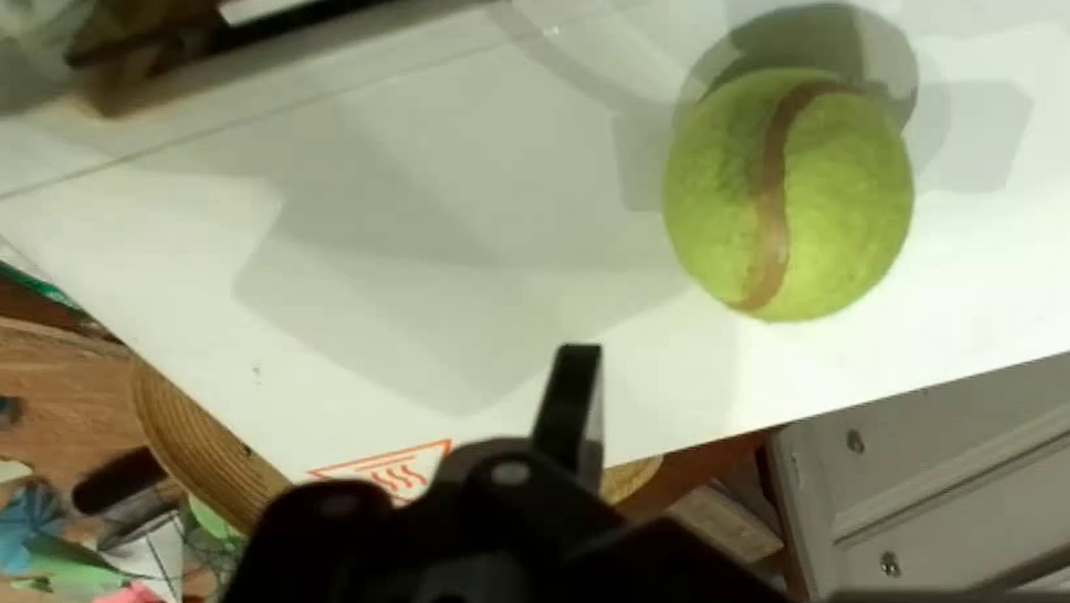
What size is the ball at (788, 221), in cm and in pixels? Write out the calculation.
Actual size ≈ 6.2 cm
Endpoints: (788, 68), (788, 321)
Size in pixels = 321 − 68 = 253 px
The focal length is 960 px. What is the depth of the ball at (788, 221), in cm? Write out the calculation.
Distance from the camera = focal length × actual size / size in pixels = 960 × 6.2 / 253 = 23.5 cm
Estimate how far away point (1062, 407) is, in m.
1.537
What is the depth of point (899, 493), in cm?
164.9
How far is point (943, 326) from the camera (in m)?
0.349
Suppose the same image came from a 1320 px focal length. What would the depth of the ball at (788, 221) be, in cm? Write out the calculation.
Distance from the camera = focal length × actual size / size in pixels = 1320 × 6.2 / 253 = 32.3 cm
